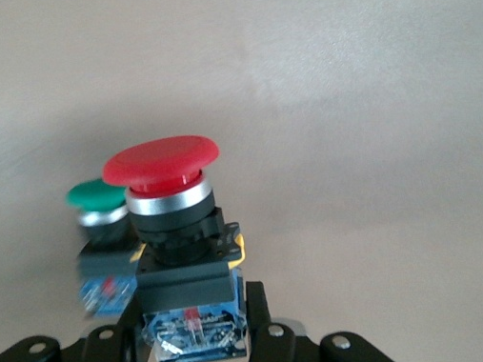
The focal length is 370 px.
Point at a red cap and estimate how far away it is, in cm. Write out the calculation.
Pixel: (163, 162)
Opposite edges: (107, 182), (218, 151)
Size in pixels = sqrt((218 - 107)^2 + (182 - 151)^2) = 115 px
Actual size ≈ 3.8 cm
Distance from the camera = focal length * actual size / size in pixels = 370 * 3.8 / 115 = 12.2 cm
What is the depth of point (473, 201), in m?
0.242
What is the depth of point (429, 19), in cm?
22.0
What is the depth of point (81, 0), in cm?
21.3
